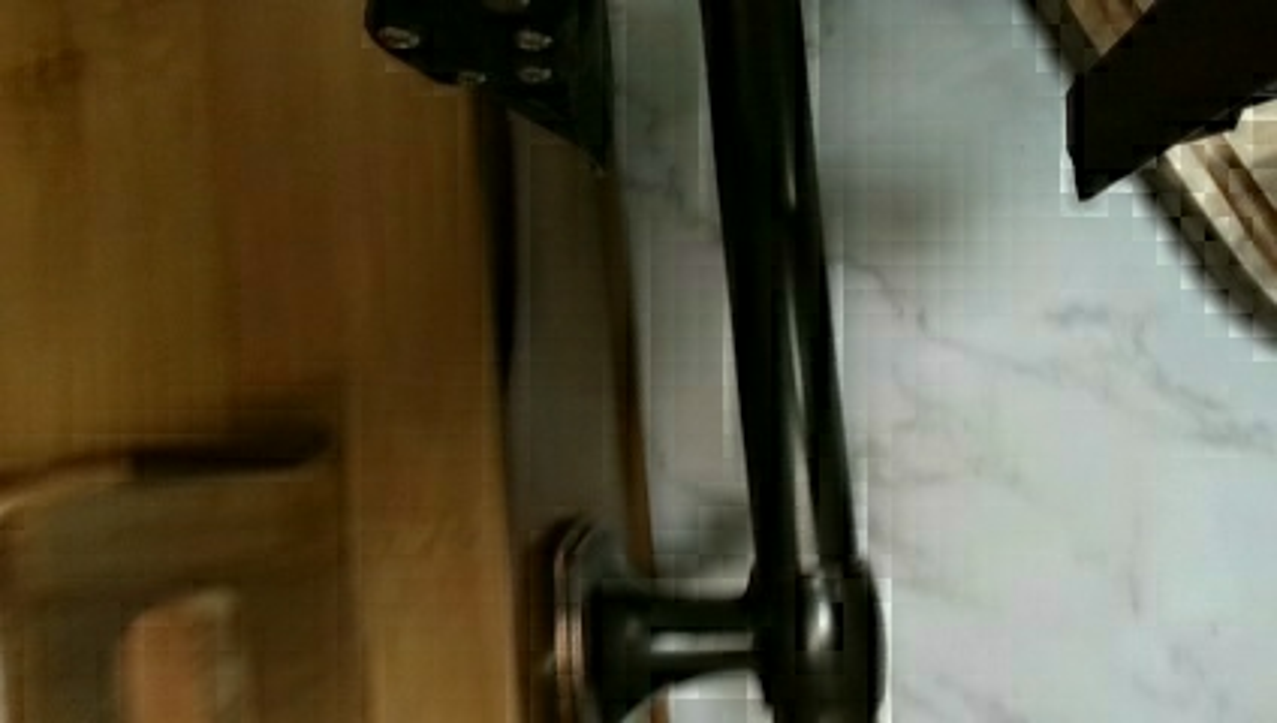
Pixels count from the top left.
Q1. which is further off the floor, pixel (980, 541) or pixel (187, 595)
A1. pixel (187, 595)

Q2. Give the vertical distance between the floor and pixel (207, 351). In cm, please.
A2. 12.8

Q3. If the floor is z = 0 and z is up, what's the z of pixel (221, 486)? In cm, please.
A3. 15.8

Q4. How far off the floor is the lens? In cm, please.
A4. 27.5

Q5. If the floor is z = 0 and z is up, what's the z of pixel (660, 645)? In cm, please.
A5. 8.6

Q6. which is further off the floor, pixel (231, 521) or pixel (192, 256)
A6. pixel (231, 521)

